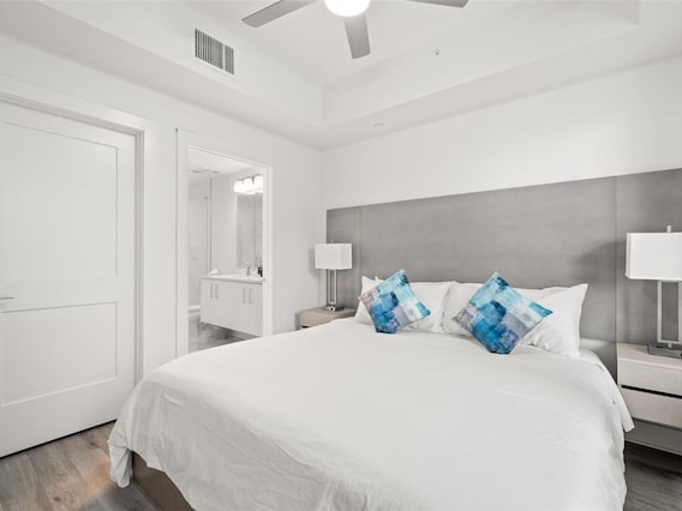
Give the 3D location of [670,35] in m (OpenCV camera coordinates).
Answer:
(1.97, -1.32, 2.14)

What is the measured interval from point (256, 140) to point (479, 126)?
83.1 inches

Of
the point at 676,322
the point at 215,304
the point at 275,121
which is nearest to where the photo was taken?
the point at 676,322

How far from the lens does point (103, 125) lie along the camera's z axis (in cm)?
262

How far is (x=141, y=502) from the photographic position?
1792 mm

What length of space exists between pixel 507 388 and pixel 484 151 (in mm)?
2204

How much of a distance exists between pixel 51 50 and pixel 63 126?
45 centimetres

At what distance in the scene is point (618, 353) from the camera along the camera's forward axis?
86.8 inches

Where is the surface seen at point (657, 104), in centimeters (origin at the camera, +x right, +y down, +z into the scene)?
(212, -101, 240)

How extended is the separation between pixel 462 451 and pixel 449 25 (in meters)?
2.81

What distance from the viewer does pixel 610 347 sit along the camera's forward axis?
98.2 inches

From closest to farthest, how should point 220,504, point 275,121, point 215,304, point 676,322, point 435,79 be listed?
point 220,504
point 676,322
point 435,79
point 275,121
point 215,304

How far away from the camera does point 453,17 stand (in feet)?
8.43

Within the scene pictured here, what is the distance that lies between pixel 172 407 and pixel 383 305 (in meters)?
1.63

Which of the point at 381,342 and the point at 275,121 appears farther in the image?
the point at 275,121

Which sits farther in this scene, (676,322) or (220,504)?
(676,322)

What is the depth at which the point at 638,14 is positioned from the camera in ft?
6.68

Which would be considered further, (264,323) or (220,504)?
(264,323)

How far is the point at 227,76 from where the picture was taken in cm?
274

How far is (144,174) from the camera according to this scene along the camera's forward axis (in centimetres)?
277

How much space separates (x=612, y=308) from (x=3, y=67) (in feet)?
13.6

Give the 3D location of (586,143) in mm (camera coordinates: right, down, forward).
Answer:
(1806, -826, 2638)

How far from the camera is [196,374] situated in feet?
5.69
